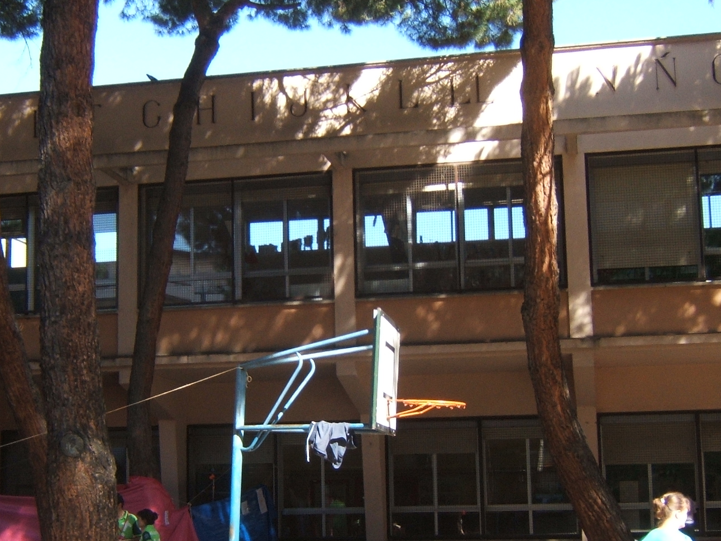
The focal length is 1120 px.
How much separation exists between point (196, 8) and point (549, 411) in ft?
26.4

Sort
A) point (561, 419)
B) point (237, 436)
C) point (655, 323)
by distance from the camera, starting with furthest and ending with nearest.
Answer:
point (655, 323)
point (561, 419)
point (237, 436)

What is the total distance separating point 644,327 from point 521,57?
4.28 metres

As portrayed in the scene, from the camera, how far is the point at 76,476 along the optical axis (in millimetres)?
8703

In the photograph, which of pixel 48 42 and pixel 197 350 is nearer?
pixel 48 42

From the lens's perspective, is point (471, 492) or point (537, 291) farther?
point (471, 492)

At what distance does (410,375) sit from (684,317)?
4.17 metres

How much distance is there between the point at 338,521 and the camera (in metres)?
17.7

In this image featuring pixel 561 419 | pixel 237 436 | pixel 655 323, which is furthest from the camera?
pixel 655 323

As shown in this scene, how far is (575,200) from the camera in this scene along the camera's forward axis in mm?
16678

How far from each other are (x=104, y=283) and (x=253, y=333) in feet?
9.05

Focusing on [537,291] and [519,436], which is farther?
[519,436]

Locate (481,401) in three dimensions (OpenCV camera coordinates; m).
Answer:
(1.90, 2.06, 17.43)

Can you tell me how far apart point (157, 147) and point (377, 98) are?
351 centimetres

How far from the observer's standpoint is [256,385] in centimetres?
1780

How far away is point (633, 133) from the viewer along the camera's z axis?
54.3 ft

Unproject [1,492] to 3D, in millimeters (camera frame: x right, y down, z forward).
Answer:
(-6127, 3776, 18772)

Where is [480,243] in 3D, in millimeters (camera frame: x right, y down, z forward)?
(1804, -401, 16979)

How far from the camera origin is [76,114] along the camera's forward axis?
30.9 ft

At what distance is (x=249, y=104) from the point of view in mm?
17533

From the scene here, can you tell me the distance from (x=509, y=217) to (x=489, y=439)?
352 centimetres

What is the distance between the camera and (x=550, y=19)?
41.1ft

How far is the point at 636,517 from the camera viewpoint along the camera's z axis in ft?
56.0
